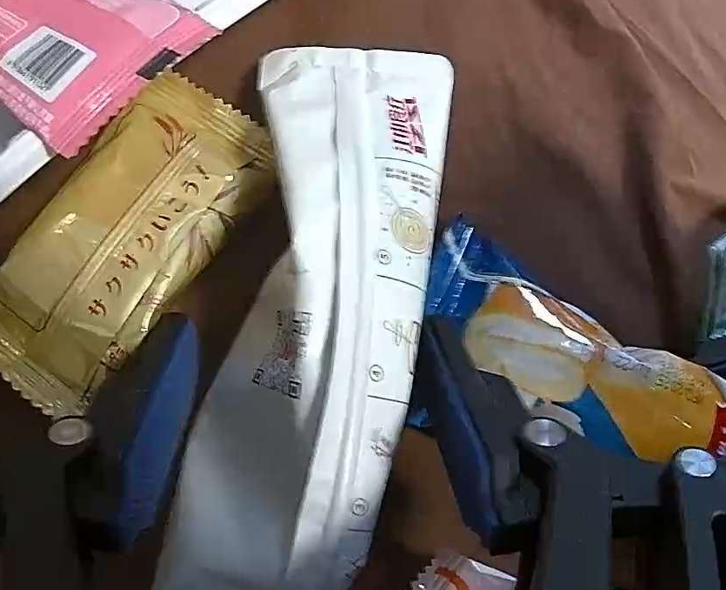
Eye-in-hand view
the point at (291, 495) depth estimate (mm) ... 91
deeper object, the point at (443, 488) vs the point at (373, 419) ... point at (443, 488)
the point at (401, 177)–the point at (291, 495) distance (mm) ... 68
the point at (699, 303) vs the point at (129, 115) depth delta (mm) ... 48
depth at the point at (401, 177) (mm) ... 114
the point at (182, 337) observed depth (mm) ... 99
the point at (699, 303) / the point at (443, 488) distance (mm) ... 117
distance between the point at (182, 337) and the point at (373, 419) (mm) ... 39
